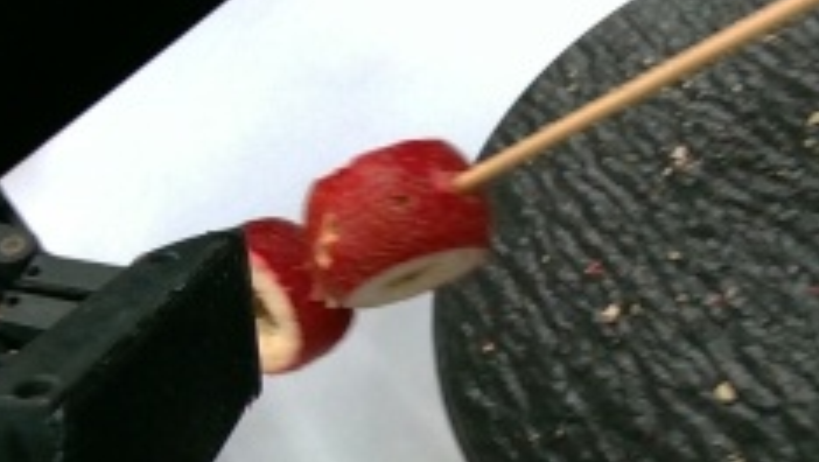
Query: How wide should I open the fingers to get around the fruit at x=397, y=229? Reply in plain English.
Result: The fruit at x=397, y=229 measures 0.030 metres across.
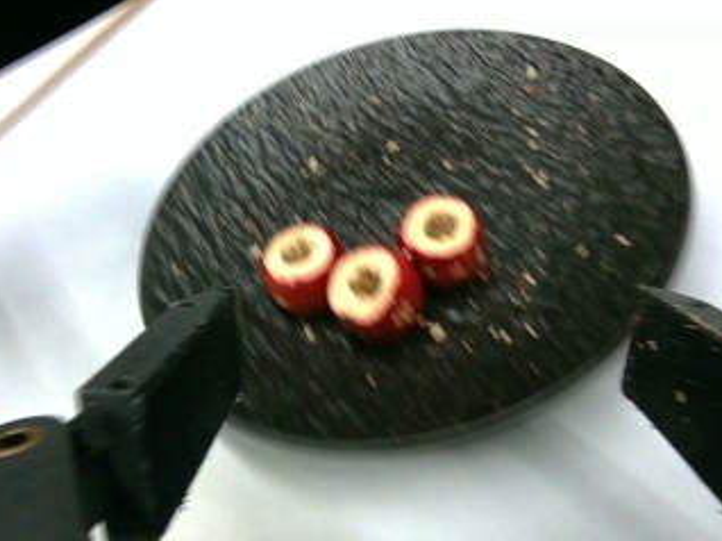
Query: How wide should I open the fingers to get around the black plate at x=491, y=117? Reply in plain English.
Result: The black plate at x=491, y=117 measures 0.167 metres across.
